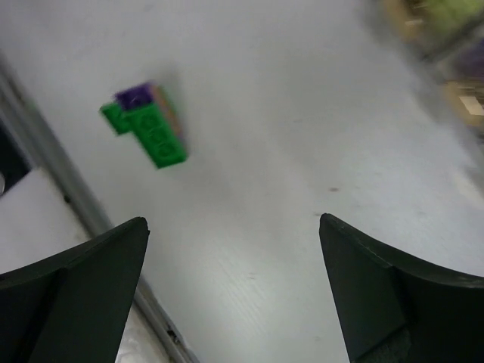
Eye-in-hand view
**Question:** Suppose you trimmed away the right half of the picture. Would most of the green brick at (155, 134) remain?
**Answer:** Yes

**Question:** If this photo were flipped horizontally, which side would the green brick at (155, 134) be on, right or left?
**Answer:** Right

